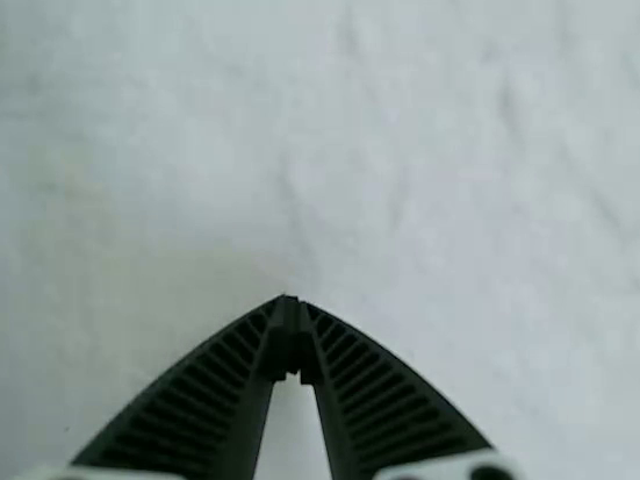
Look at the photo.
Q1. Judge whether point column 591, row 138 lies more than 10 inches away from the camera. Write 1 for yes and 0 for no.
A1. 0

Q2. depth check: point column 146, row 324 vs point column 202, row 367, which is farther
Reply in plain English.
A2. I'd go with point column 146, row 324.

Q3. If I'm looking through this camera, how far away is point column 275, row 276? Reply in plain English.
A3. Estimated at 5.4 inches.

Q4. What's farther from the viewpoint: point column 20, row 408 or point column 179, row 439? Reply in plain English.
A4. Point column 20, row 408 is the farther one.

